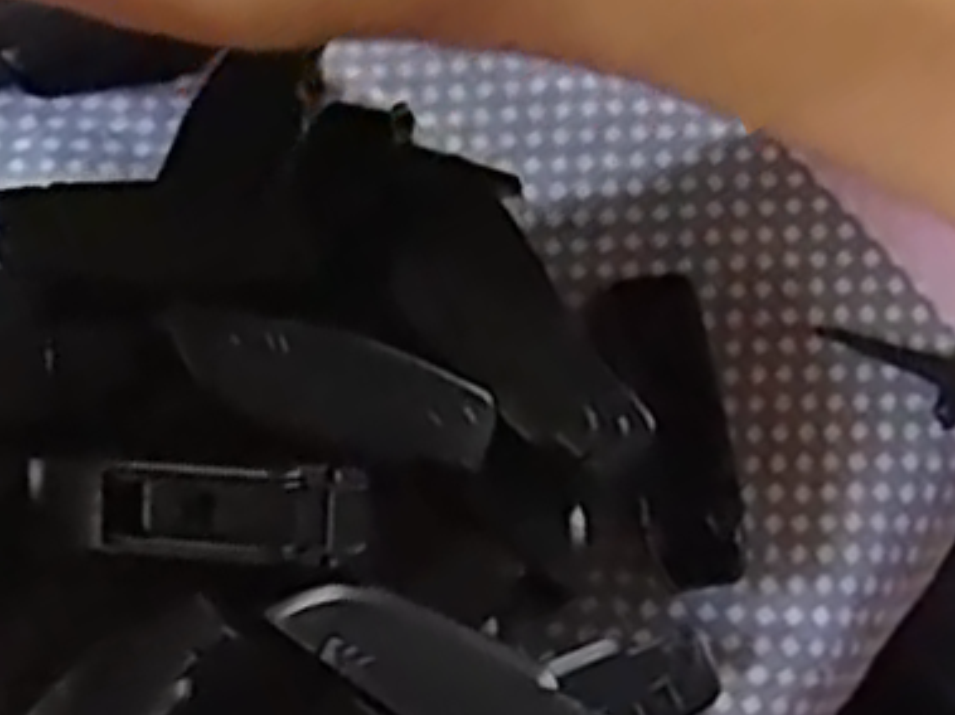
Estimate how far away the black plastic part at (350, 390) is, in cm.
23.9
